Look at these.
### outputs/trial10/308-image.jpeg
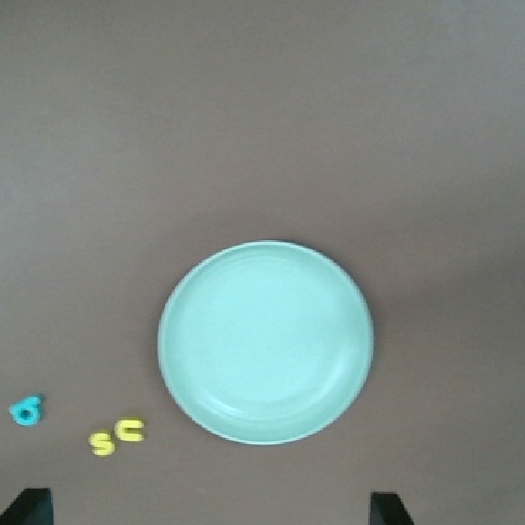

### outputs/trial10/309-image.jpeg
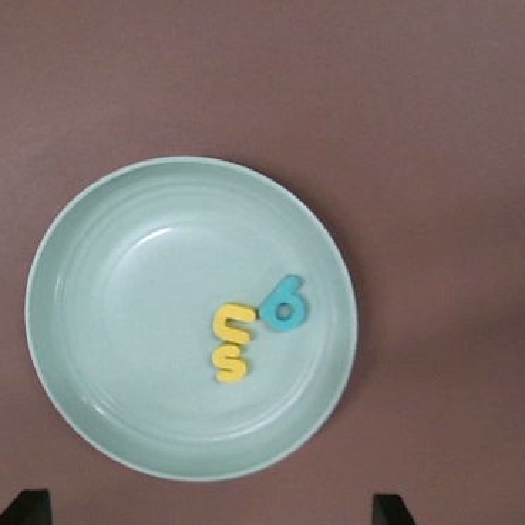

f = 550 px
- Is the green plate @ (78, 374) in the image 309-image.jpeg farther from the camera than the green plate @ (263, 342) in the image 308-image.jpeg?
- no
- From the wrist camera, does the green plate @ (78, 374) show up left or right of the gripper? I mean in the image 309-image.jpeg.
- left
